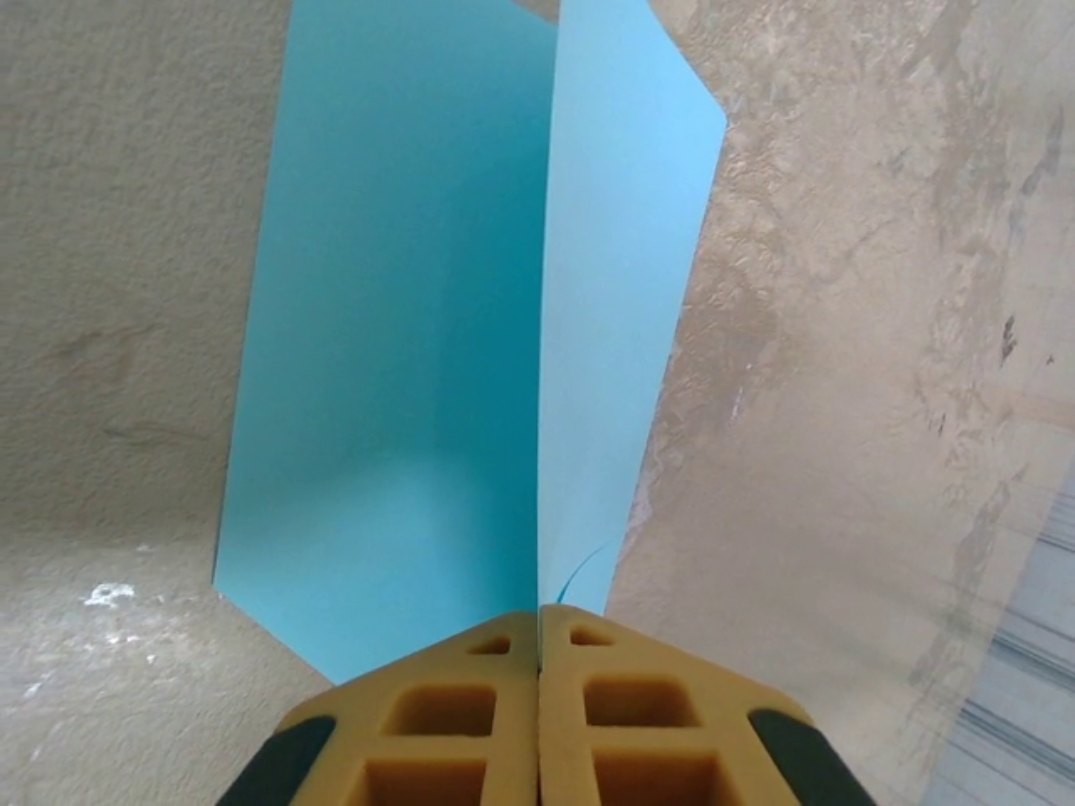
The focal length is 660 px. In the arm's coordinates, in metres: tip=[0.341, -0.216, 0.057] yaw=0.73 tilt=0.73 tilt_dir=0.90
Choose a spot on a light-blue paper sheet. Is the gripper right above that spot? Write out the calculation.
Light-blue paper sheet: at (491, 175)
Where the gripper would land: (395, 529)
Offset right in the image ≈ 0.023 m
Offset up in the image ≈ 0.061 m
Image right, in the arm's axes = (cos(yaw), sin(yaw)) = (cos(0.73), sin(0.73)) = (0.745, 0.667)
Image up, in the arm's axes = (-sin(yaw), cos(yaw)) = (-0.667, 0.745)
Move = offset right * image right + offset up * image up = 0.023 * (0.745, 0.667) + 0.061 * (-0.667, 0.745) = (-0.024, 0.061) m
Goal = tip + move = (0.341, -0.216) + (-0.024, 0.061) = (0.317, -0.155) m
Length of the move = sqrt((-0.024)^2 + 0.061^2) = 0.066 m
Lined up (within 0.02 m)? 0.066 >= 0.02, so no
